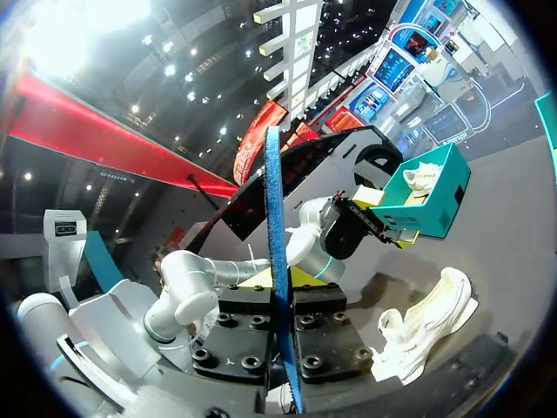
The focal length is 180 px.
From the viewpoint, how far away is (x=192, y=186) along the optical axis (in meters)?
6.31

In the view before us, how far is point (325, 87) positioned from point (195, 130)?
5643 mm

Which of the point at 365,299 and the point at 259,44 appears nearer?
the point at 365,299

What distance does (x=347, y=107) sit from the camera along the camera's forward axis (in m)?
6.62

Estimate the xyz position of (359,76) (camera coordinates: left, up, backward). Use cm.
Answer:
(-358.7, 575.5, -659.6)

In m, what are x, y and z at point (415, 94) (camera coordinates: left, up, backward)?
(-4.666, 3.711, -4.406)

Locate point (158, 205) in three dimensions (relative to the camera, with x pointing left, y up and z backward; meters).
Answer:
(4.837, -0.183, -6.069)

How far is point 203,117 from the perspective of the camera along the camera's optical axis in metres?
5.46

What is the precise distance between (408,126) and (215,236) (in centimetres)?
629.9

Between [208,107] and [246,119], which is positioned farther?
[246,119]

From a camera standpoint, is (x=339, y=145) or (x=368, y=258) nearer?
(x=368, y=258)

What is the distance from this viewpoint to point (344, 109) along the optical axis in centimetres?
666.1

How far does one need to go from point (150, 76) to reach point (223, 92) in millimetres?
2633

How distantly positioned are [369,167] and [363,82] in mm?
7913

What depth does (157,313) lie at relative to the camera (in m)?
0.36

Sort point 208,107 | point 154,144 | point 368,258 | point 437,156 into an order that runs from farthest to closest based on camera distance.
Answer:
point 208,107, point 154,144, point 368,258, point 437,156

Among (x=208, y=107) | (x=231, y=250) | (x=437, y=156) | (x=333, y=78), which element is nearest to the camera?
(x=437, y=156)

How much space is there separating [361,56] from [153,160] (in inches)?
375.65

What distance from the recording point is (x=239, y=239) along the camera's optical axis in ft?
9.05

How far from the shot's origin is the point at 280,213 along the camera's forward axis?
0.09m

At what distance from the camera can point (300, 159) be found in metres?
2.82

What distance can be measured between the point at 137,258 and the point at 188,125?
560.1 cm

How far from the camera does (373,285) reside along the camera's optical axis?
21.07 inches
